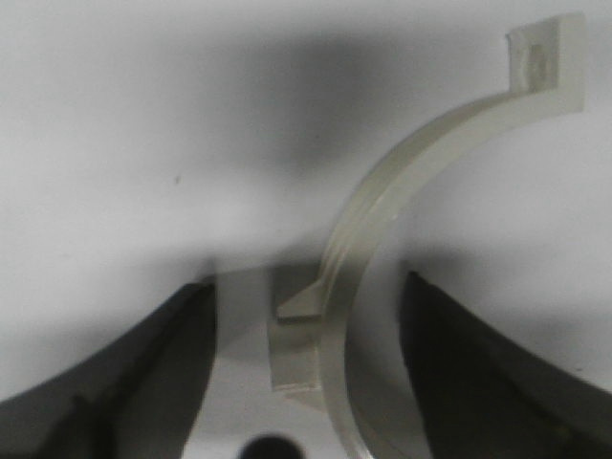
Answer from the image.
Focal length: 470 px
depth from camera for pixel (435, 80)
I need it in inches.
5 in
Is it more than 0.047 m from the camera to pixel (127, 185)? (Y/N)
Y
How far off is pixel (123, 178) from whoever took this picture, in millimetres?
116 mm
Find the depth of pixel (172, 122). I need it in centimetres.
11 cm
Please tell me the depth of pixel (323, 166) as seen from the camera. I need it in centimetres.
12 cm
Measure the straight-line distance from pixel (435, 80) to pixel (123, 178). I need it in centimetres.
8 cm
